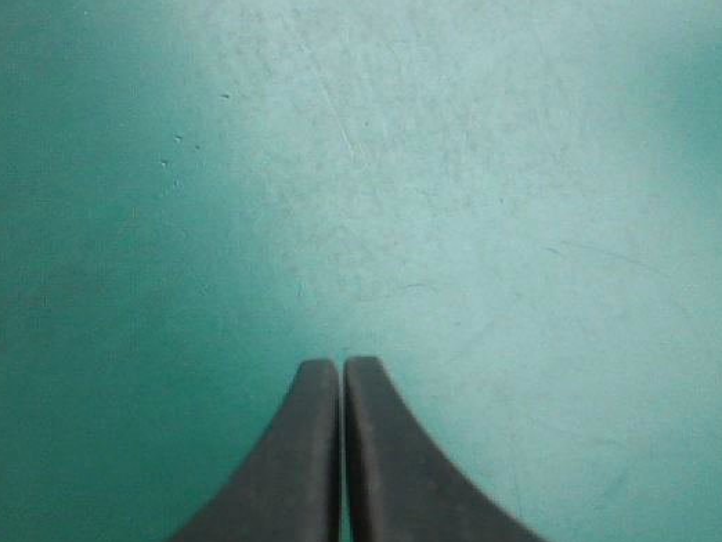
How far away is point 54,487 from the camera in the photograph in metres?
0.292

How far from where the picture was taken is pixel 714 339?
299mm

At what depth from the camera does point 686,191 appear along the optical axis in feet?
1.012

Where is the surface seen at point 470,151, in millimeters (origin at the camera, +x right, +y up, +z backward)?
(50, 55, -313)

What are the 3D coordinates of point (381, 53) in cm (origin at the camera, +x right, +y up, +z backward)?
(1.0, 10.4, -32.0)

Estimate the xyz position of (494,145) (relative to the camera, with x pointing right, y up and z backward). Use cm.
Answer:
(6.1, 5.7, -31.3)

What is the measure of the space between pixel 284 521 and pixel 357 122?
0.261 meters

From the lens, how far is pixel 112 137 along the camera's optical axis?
0.315 metres

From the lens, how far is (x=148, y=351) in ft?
0.986

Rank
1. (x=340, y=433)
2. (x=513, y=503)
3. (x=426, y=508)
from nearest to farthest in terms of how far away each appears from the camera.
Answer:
1. (x=426, y=508)
2. (x=340, y=433)
3. (x=513, y=503)

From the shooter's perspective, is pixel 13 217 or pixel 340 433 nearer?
pixel 340 433

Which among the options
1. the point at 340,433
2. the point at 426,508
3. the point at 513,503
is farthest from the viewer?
the point at 513,503

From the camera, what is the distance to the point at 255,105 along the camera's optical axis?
1.040 ft

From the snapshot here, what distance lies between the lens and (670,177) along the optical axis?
310mm

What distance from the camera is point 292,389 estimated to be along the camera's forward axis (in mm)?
104

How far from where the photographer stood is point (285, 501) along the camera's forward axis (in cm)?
7.6

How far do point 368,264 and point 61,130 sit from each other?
0.158m

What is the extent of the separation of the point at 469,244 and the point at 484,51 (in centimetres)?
9.3

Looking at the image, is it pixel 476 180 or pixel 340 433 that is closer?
pixel 340 433

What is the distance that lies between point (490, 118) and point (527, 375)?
11.7cm

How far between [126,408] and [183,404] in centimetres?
2.5

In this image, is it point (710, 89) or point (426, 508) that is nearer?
point (426, 508)

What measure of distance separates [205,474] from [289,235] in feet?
0.354
